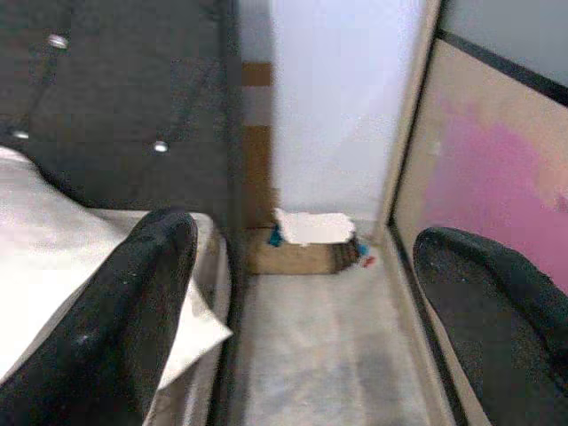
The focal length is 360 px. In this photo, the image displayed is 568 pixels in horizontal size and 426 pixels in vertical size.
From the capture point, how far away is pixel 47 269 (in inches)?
16.47

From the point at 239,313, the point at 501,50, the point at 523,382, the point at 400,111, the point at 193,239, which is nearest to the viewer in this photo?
the point at 523,382

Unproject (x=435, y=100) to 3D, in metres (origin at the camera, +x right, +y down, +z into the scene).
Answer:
(0.364, -0.276, 0.883)

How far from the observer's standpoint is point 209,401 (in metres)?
0.633

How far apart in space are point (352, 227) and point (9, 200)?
0.915 metres

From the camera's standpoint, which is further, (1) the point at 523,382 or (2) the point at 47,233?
(2) the point at 47,233

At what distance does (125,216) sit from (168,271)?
733 millimetres

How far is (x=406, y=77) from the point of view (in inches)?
39.58

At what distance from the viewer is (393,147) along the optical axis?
1.121 metres

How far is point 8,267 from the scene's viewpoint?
0.418m

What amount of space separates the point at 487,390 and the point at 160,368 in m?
0.070

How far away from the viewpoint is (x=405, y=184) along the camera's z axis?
107.3 cm

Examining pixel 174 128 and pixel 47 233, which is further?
pixel 174 128

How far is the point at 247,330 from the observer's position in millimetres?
963

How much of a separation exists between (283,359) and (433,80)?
0.792m

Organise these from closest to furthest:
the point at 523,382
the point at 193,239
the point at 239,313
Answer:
the point at 523,382
the point at 193,239
the point at 239,313

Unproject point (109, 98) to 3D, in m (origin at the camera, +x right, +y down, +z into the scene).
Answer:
(-0.310, -0.199, 0.628)

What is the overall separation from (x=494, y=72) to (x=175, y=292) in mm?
719

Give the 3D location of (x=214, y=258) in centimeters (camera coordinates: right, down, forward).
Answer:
(-14.2, 9.0, 70.7)

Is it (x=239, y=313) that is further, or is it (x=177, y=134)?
(x=239, y=313)

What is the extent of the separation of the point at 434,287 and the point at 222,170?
25.51 inches

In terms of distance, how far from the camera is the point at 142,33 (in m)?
0.568

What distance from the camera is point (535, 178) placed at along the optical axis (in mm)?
510
